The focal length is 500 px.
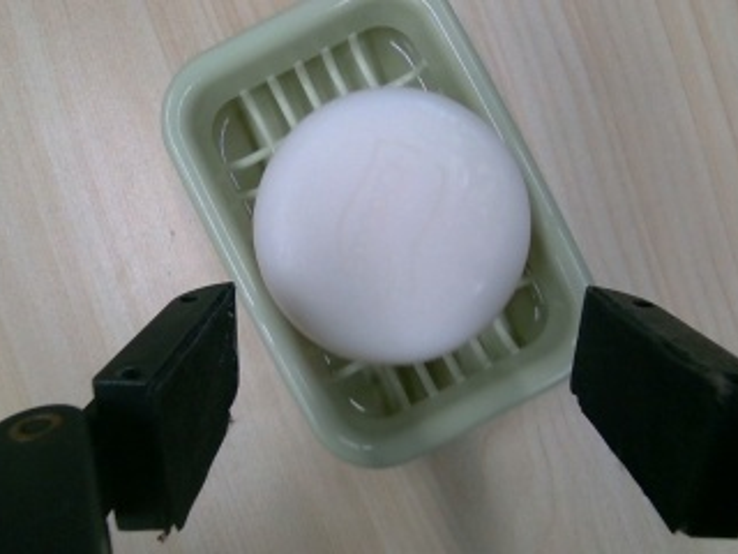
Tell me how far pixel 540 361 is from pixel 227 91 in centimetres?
11.2

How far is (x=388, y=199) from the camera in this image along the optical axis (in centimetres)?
10.9

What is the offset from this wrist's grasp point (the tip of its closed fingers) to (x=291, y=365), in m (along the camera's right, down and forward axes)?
(-0.026, 0.017, 0.019)

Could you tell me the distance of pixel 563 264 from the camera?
0.439 ft

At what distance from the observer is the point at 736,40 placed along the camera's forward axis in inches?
6.49

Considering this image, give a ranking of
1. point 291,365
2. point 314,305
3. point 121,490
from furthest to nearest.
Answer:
point 291,365
point 314,305
point 121,490

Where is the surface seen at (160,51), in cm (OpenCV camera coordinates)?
(-6.9, -7.5, 16.3)

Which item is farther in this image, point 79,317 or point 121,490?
point 79,317

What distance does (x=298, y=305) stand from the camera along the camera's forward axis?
0.365 feet

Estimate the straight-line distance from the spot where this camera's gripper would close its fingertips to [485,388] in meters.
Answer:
0.04

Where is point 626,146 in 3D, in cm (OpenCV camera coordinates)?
(8.4, -4.3, 16.5)

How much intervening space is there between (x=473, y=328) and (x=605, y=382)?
0.03 m

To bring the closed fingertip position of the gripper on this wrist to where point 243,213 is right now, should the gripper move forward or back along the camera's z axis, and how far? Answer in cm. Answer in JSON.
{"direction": "forward", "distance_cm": 2.5}

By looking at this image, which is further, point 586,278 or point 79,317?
point 79,317

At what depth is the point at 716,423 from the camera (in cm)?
6.4

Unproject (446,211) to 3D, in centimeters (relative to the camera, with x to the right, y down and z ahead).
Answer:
(1.7, -1.4, 10.9)

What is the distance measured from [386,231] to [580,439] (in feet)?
0.36

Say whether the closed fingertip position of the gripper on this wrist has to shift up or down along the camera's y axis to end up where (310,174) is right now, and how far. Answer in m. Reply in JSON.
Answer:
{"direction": "up", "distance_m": 0.029}

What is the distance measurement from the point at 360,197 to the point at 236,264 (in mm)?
43

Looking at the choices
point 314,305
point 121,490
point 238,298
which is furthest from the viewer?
point 238,298

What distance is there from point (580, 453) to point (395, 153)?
122mm

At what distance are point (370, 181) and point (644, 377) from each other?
6.3 centimetres

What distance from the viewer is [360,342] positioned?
11.1 centimetres

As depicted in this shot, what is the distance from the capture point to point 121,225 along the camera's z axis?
0.538 feet

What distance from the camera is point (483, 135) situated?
11.0cm

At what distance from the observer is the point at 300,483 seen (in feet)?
0.54

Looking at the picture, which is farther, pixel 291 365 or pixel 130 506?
pixel 291 365
